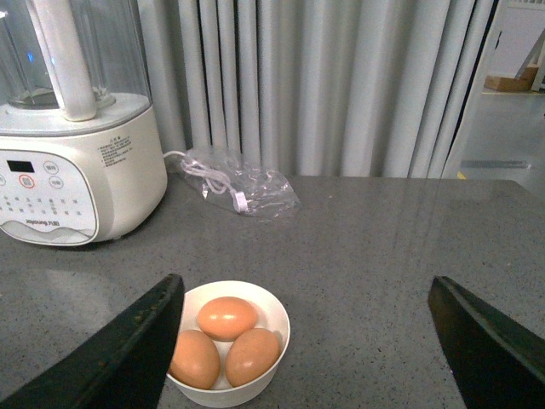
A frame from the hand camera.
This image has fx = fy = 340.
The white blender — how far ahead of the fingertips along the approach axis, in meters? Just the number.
0.281

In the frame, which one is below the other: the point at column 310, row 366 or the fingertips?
the point at column 310, row 366

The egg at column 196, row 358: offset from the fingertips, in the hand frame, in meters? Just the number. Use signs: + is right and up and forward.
[-0.071, -0.176, 0.103]

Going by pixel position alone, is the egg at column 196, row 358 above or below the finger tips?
below

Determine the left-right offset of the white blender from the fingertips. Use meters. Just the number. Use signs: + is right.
-0.228

